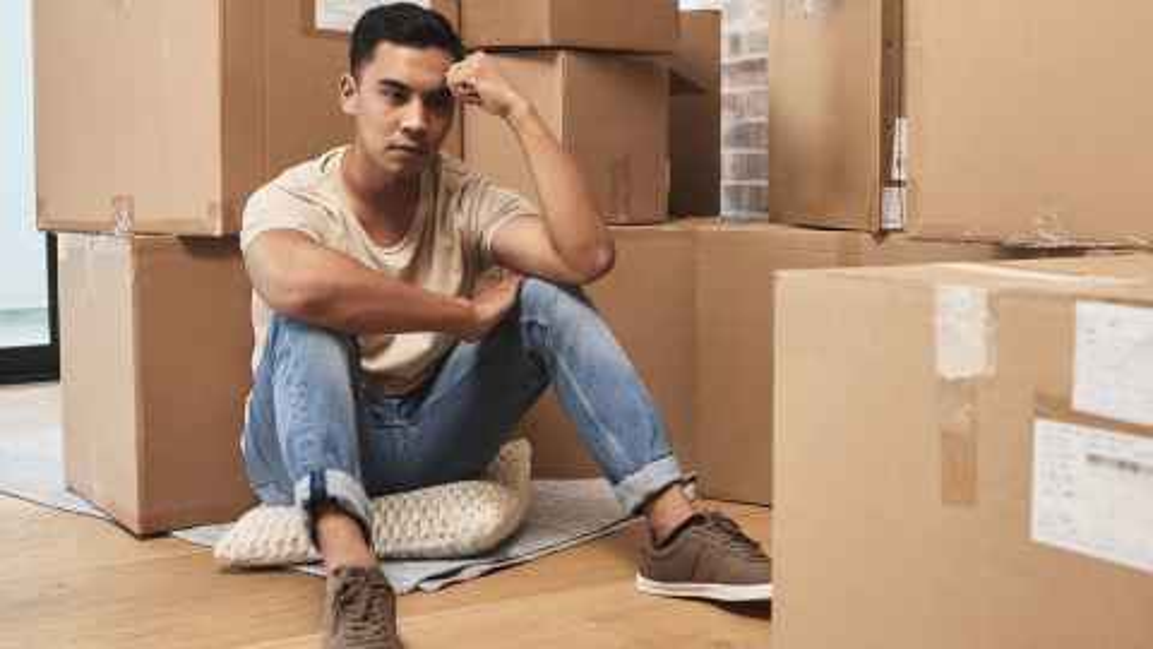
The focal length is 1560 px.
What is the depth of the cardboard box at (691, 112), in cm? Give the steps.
Edge pixels: (695, 10), (693, 217)
True size ≈ 39.3 cm
Size in the image = √((695 − 693)² + (217 − 10)²) = 207 px
Distance from the camera = focal length × true size / size in the image = 1560 × 39.3 / 207 = 296.2 cm
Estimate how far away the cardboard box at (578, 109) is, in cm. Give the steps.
Edge pixels: (463, 137), (670, 137)
True size ≈ 32.9 cm
Size in the image = 670 − 463 = 207 px
Distance from the camera = focal length × true size / size in the image = 1560 × 32.9 / 207 = 247.9 cm
